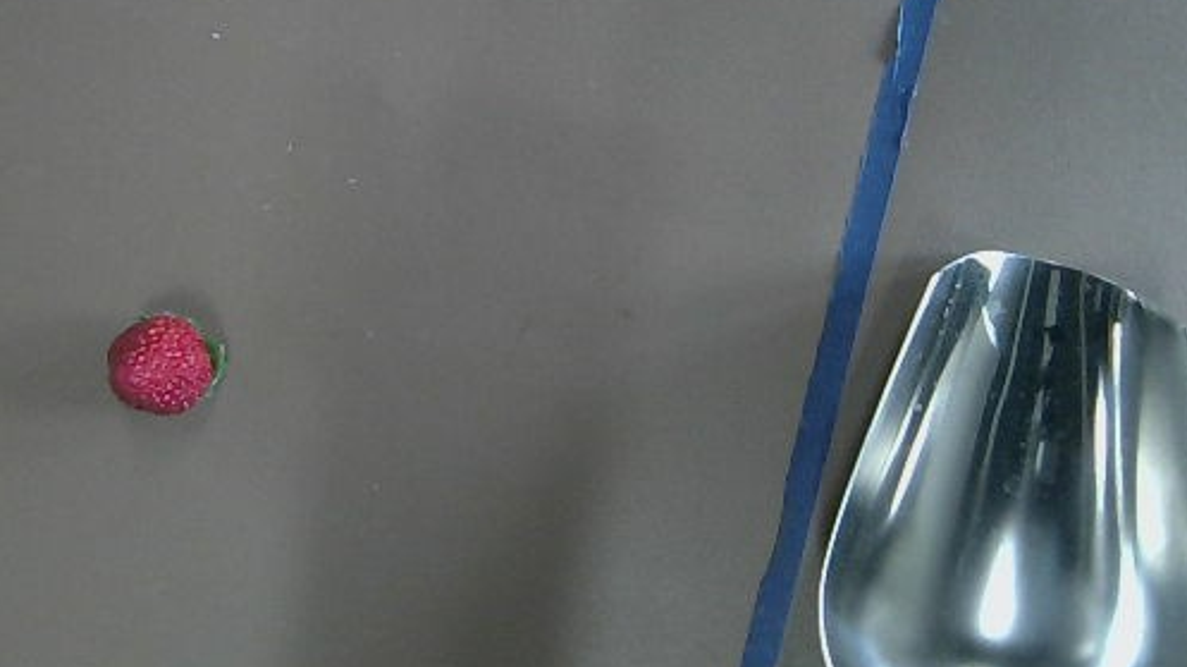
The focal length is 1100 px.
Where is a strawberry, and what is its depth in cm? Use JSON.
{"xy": [168, 364], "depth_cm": 34.1}
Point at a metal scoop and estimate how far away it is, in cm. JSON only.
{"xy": [1016, 601], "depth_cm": 30.6}
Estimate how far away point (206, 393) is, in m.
0.36
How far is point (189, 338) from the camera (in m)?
0.35
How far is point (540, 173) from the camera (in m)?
0.35
